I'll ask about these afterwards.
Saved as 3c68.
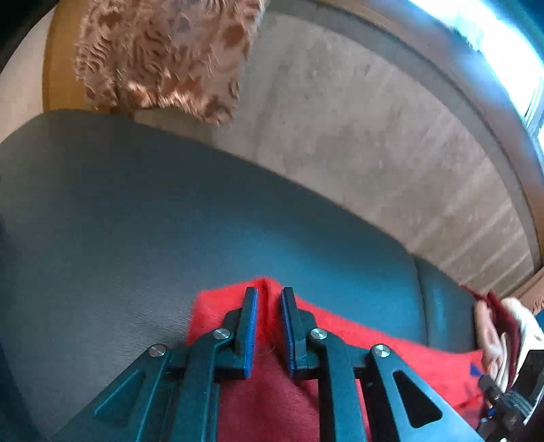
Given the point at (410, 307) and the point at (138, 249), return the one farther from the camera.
point at (410, 307)
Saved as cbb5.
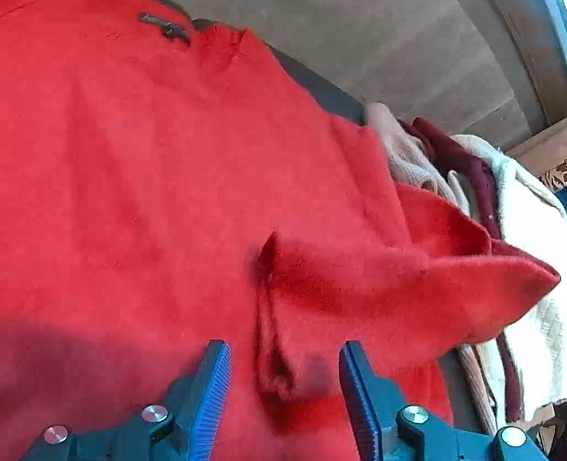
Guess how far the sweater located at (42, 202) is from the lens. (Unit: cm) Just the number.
10
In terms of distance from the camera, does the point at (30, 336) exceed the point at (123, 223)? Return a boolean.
False
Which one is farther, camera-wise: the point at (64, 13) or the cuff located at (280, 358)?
point at (64, 13)
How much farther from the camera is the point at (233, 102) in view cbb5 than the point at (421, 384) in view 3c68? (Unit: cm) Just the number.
17
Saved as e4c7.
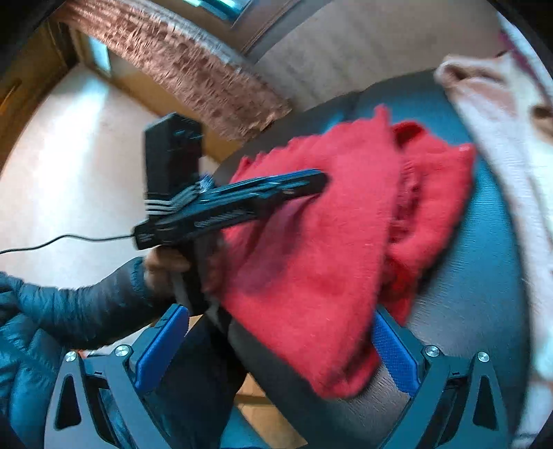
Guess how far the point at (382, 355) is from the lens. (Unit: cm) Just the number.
8
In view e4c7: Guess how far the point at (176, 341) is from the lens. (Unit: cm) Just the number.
9
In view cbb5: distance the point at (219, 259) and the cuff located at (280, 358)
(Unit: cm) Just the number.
5
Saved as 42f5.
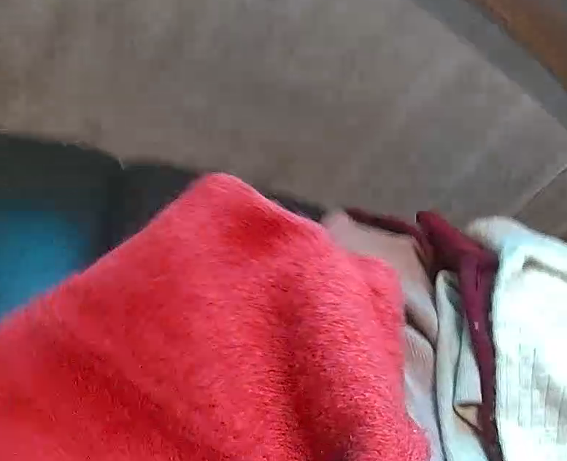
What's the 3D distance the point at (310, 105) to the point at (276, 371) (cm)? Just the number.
55
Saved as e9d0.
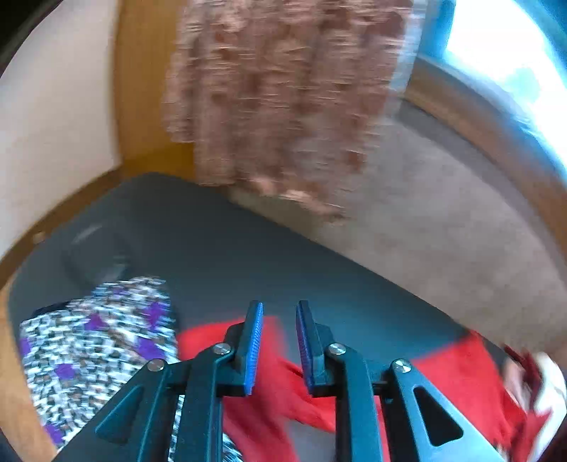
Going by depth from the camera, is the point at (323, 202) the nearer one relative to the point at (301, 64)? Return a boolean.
False
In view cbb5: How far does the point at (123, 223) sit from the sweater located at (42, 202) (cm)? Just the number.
3
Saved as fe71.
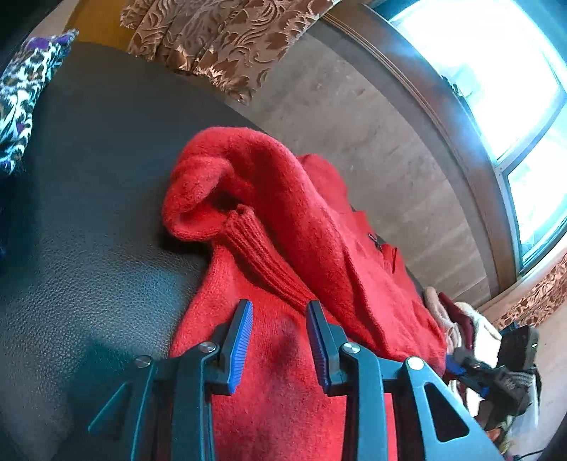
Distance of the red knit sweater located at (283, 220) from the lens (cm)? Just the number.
14
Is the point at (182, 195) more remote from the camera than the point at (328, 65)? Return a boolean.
False
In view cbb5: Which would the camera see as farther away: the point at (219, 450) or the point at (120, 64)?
point at (120, 64)
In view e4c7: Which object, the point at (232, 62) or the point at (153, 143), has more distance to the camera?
point at (232, 62)
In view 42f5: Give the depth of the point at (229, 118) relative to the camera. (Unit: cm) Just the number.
64
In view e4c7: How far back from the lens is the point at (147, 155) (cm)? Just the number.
18
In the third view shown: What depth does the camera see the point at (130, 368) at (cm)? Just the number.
6
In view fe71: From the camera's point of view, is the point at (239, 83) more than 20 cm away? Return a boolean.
True
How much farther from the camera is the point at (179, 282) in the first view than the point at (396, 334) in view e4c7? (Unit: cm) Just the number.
9
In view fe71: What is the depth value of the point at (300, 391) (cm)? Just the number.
11
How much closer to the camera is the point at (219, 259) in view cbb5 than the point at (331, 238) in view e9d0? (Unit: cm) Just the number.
52
